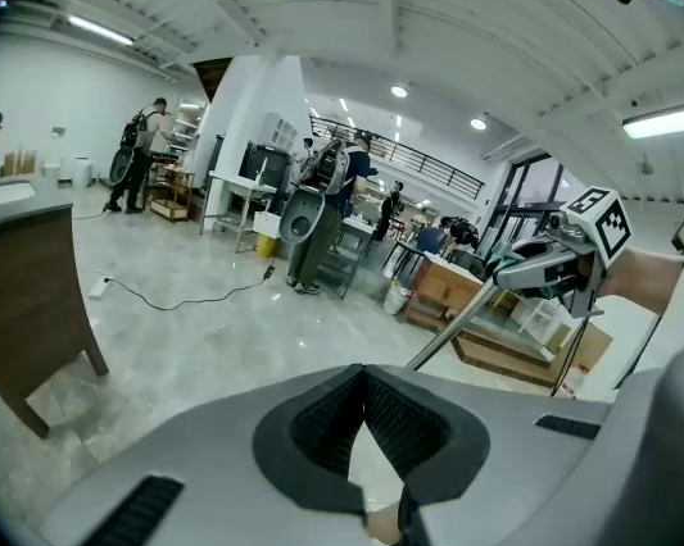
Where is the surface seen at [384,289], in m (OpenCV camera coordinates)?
(0.519, 0.199, 2.338)

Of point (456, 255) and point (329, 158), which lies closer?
point (329, 158)

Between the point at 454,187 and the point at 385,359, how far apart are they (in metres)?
6.411

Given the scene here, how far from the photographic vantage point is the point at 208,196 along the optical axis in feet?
7.381

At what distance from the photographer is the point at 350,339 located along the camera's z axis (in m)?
1.491

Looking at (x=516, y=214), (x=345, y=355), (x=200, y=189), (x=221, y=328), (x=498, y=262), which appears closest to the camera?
(x=498, y=262)

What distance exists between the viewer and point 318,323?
1.531 meters

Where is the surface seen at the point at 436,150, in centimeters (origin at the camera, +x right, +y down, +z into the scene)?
(294.1, -391.4, 509.9)

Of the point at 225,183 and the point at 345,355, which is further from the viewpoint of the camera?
the point at 225,183

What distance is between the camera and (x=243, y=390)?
81.5 centimetres

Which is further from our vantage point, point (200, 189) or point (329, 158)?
point (200, 189)

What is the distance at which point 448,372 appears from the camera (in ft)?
4.649

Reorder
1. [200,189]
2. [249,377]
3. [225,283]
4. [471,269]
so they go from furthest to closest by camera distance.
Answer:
[200,189], [471,269], [225,283], [249,377]

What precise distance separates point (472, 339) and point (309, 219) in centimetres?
212.2

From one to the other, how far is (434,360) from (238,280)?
1.893m

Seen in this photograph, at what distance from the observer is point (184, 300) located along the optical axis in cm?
115.9

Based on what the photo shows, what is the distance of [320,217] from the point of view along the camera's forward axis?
5.229 feet

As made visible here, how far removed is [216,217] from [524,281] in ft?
9.632

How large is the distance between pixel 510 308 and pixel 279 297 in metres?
4.033

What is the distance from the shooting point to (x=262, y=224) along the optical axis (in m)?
2.119

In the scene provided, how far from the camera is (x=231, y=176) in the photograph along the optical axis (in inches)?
79.32

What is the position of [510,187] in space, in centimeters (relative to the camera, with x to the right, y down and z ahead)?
(533.2, -277.3, 461.5)

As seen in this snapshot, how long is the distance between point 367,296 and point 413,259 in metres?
1.077
